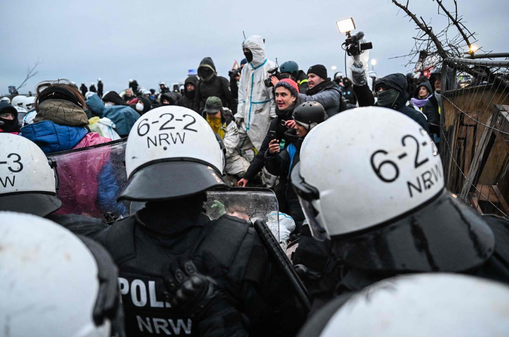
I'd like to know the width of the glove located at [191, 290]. Something like 12 cm.
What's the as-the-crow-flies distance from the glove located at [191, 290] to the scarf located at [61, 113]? Around 148 cm.
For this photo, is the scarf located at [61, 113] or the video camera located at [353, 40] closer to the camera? The closer one is the scarf.
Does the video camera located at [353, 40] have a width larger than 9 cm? Yes.
